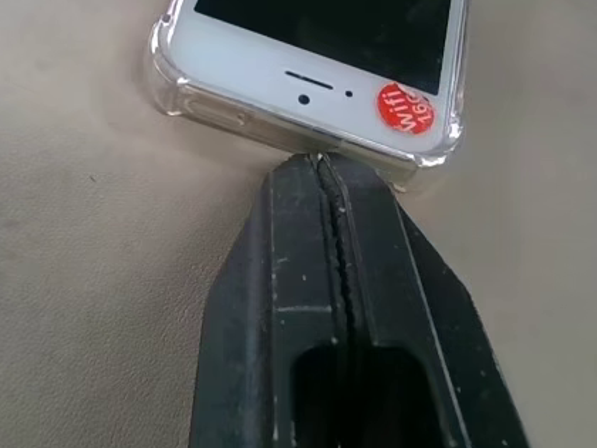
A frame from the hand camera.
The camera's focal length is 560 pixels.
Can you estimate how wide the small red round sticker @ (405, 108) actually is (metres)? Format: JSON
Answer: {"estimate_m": 0.012}
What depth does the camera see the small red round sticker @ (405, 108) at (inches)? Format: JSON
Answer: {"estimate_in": 4.2}
